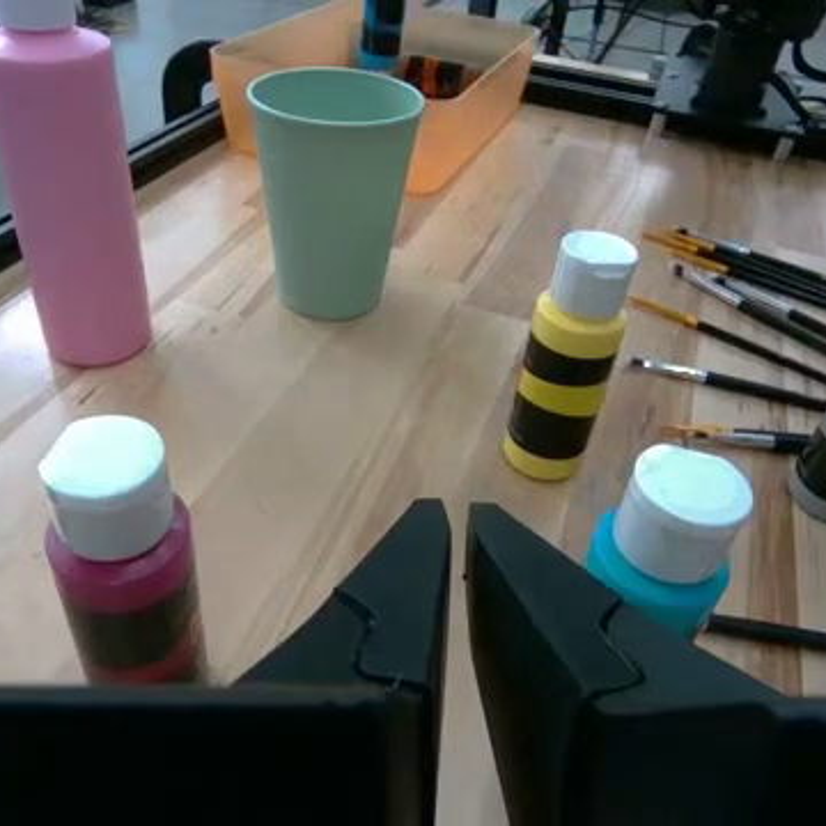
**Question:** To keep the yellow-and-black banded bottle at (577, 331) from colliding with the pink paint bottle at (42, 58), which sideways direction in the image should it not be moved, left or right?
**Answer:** left

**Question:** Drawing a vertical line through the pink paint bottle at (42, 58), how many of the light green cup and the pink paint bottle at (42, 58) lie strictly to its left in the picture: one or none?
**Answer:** none

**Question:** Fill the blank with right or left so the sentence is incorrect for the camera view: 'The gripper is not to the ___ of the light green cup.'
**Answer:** right

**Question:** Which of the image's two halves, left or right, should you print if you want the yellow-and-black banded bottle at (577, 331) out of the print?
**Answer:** left

